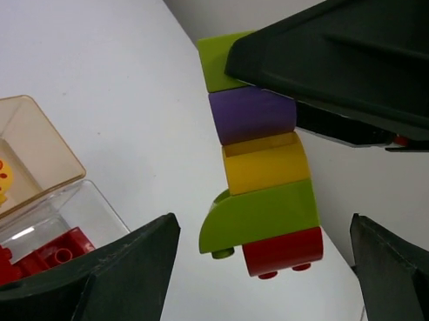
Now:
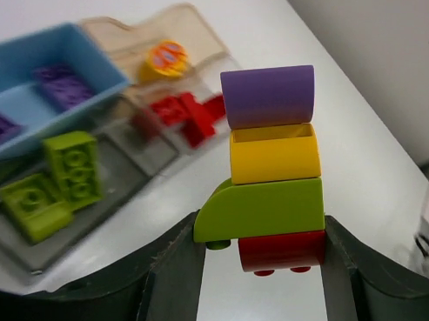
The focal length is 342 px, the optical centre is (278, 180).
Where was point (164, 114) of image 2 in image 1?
out of view
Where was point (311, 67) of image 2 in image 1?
moved
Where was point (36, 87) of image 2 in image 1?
out of view
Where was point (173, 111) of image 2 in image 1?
out of view
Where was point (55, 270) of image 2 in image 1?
out of view
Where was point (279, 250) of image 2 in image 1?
moved
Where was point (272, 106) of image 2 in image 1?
moved
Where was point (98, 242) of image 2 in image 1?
out of view
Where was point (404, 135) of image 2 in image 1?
[340, 232]
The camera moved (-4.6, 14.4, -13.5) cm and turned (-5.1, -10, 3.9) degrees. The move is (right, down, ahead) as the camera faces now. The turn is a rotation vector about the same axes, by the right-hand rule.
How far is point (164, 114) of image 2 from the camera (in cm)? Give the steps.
Same point in image 1: out of view, so can't triangulate
Depth by eye: about 36.6 cm
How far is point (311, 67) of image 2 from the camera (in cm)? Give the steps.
Same point in image 1: it moved, so can't triangulate
Depth by eye: about 11.8 cm
